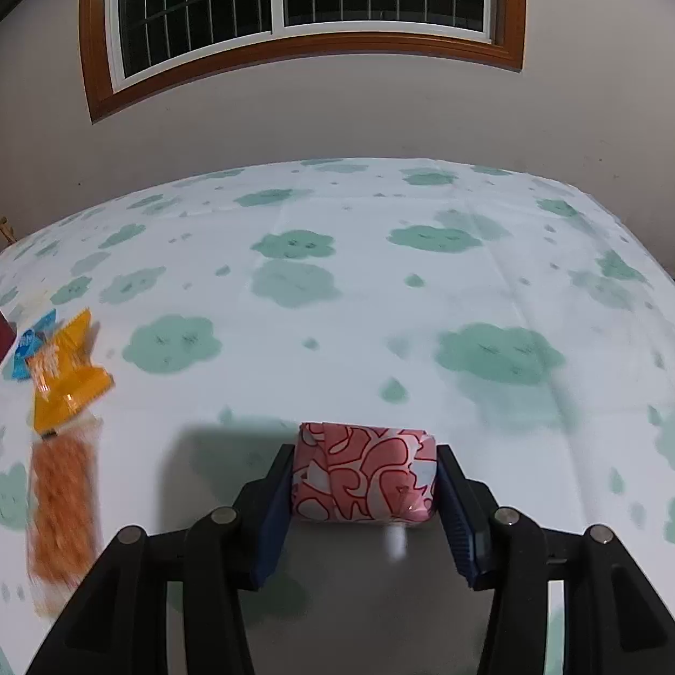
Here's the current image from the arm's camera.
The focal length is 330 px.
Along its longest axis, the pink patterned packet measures 4.6 cm.
